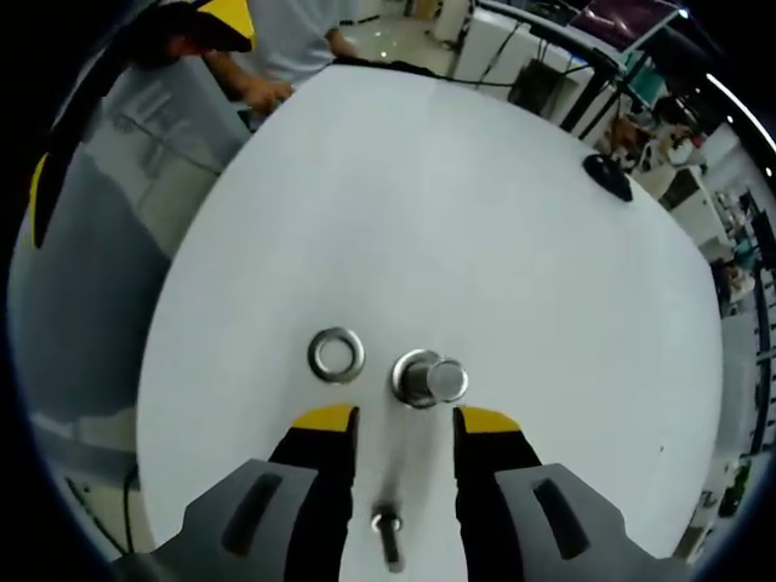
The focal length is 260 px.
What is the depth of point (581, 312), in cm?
18.4
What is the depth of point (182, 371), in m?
0.132
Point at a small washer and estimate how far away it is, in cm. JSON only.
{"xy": [335, 334], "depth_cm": 15.5}
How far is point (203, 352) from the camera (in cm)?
13.9
